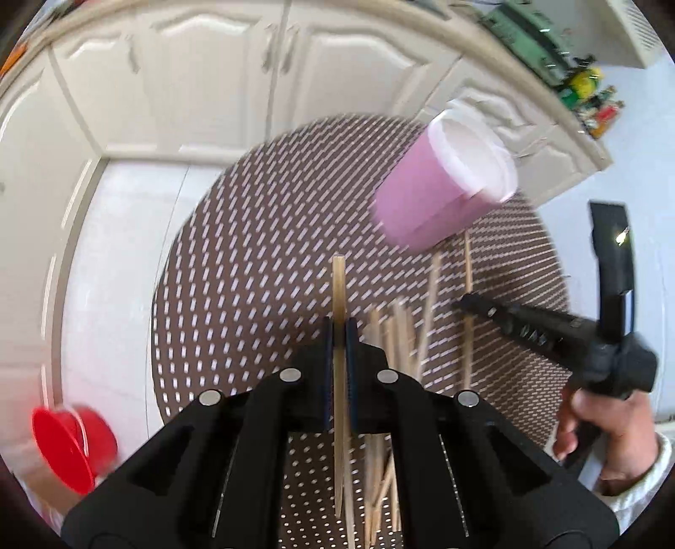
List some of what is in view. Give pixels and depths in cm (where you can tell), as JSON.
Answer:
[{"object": "brown dotted round table", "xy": [253, 254], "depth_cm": 21.2}, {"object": "wooden chopstick", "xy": [338, 287]}, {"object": "pink cup", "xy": [443, 190], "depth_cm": 16.2}]

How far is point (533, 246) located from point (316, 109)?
0.639 meters

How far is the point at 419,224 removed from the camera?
0.663 ft

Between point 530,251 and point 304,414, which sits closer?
point 304,414

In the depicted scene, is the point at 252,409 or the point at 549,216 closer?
the point at 252,409

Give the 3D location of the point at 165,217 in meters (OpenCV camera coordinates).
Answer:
(-0.662, -0.169, 0.829)

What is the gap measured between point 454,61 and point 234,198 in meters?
0.601

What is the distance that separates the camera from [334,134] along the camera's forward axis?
27.1cm

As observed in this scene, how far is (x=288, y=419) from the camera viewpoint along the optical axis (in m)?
0.068

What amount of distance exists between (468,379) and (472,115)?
697mm

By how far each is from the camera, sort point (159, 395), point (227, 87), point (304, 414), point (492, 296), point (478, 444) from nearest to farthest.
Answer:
point (478, 444) → point (304, 414) → point (159, 395) → point (492, 296) → point (227, 87)

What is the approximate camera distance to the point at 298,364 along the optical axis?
0.088m

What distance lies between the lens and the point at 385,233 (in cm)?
24.2

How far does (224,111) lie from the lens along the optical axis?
640mm

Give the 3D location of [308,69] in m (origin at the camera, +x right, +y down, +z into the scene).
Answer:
(-0.075, -0.473, 0.513)

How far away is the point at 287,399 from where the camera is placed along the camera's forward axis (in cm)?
7.2

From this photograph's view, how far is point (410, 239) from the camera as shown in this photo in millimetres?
227

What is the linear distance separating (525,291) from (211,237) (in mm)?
386
